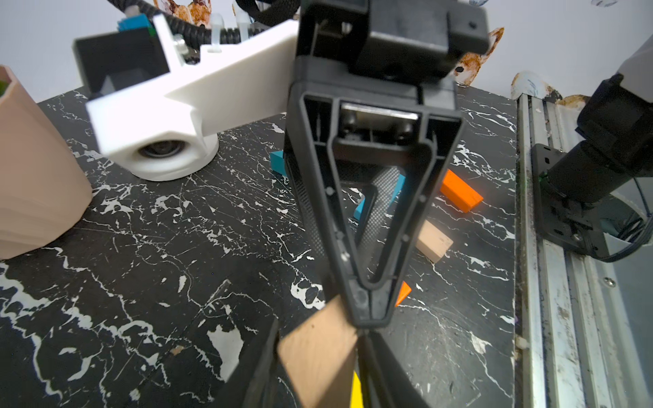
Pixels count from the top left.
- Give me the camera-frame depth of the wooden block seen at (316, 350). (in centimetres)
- 7.6 cm
